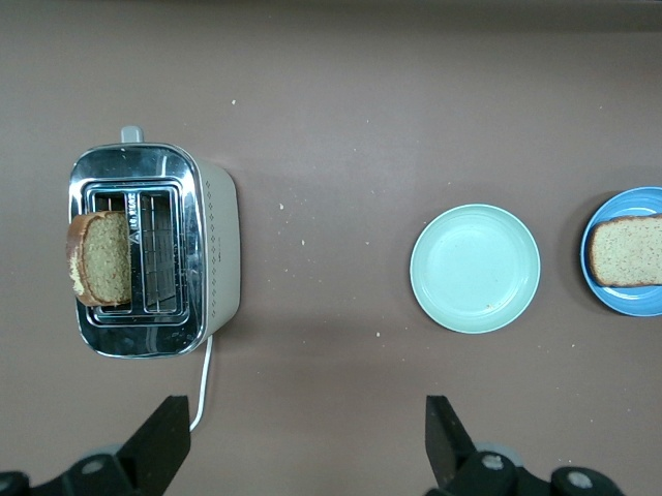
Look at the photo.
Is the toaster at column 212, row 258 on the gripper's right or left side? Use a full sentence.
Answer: To grasp the toaster at column 212, row 258, the jaws have to slide left.
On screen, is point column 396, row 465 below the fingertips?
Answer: Yes.
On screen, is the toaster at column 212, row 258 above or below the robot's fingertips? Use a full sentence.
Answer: The toaster at column 212, row 258 appears above the robot's fingertips in the photo.
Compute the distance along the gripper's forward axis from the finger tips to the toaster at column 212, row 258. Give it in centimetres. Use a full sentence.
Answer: The approach depth from the fingertips to the toaster at column 212, row 258 is about 32.1 cm.
